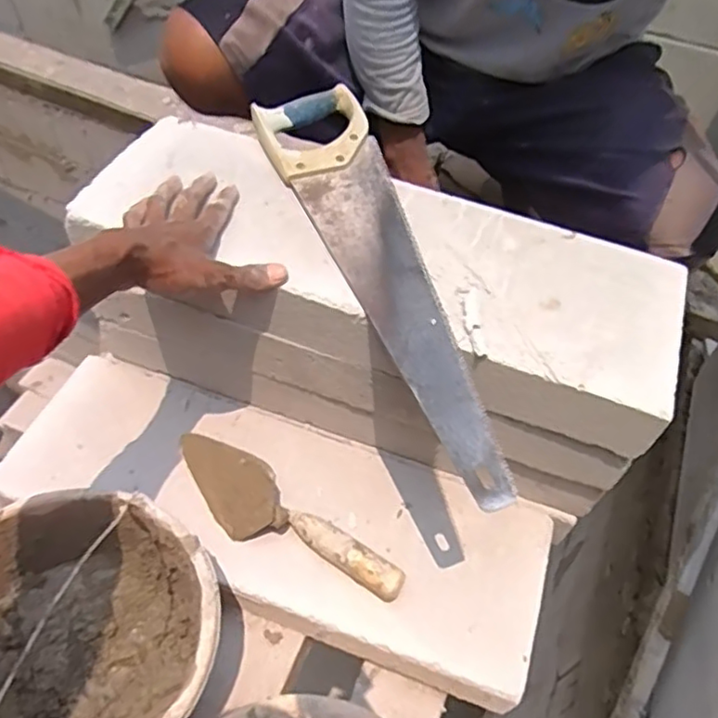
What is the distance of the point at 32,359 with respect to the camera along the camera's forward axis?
0.425 m

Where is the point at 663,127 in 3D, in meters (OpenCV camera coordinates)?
(0.329, -0.250, 0.684)

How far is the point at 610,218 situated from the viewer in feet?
2.611

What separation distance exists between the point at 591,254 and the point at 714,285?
1.949ft

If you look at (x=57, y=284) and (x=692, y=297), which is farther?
(x=692, y=297)

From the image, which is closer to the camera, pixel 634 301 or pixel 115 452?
pixel 634 301

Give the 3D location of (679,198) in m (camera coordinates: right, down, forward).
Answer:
(0.322, -0.162, 0.637)

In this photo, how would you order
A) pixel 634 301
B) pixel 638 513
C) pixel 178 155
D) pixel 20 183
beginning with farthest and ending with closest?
pixel 20 183, pixel 638 513, pixel 178 155, pixel 634 301

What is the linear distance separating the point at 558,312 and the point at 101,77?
137.2 cm

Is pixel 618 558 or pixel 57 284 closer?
pixel 57 284

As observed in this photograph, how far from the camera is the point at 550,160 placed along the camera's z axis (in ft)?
2.597

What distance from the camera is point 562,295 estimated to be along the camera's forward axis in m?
0.595

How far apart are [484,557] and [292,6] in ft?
2.217

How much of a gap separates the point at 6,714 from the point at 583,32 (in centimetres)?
88.3

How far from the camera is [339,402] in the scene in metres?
0.698

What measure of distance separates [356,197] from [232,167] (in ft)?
0.454

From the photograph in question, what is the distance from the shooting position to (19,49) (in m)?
1.554

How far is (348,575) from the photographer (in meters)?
0.648

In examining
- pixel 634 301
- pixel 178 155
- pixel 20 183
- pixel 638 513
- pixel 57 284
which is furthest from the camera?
pixel 20 183

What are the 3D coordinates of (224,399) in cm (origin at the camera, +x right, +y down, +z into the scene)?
(-16.4, 4.9, 76.8)

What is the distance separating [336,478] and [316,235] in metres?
0.272

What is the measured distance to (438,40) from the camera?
2.583 feet

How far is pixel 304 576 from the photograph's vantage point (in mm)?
653
